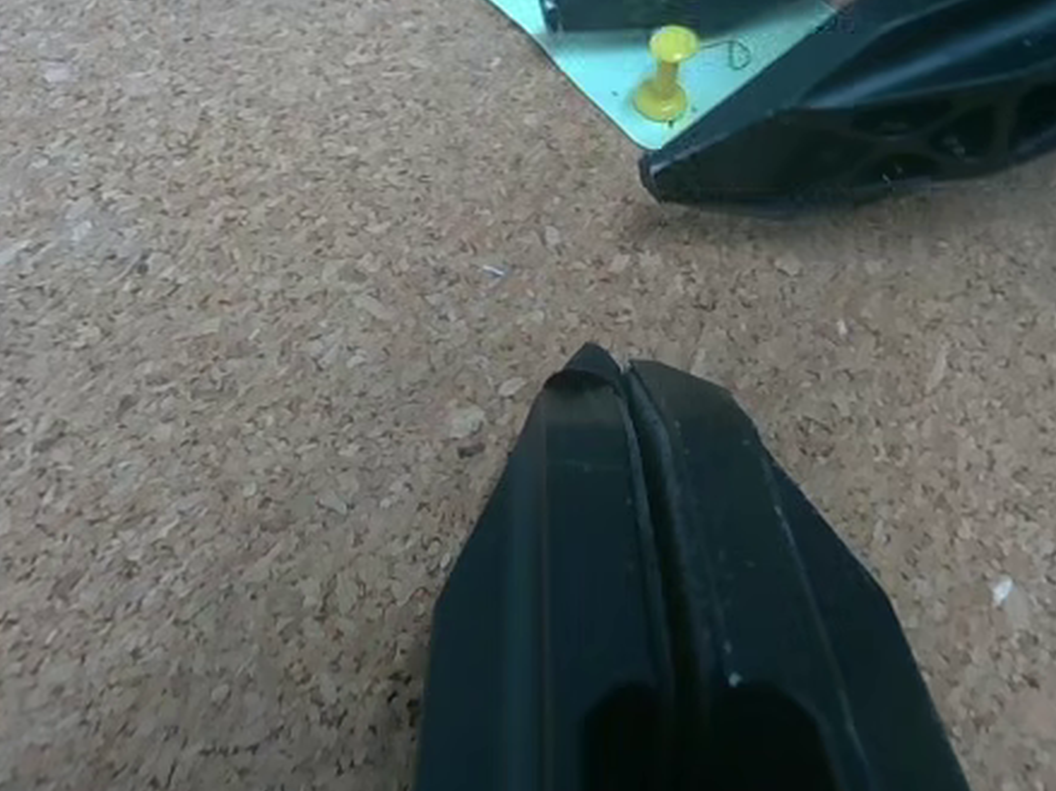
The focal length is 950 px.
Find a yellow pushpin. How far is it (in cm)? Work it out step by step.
Location: (660, 99)
Endpoints: (656, 118), (675, 26)
Apparent span = sqrt((675 - 656)**2 + (118 - 26)**2) = 94 px
Actual span ~ 1.4 cm
Distance from the camera = focal length * actual span / apparent span = 950 * 1.4 / 94 = 14.1 cm
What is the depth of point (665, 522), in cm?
7.1
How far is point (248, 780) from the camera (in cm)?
7.9
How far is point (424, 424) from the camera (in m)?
0.103
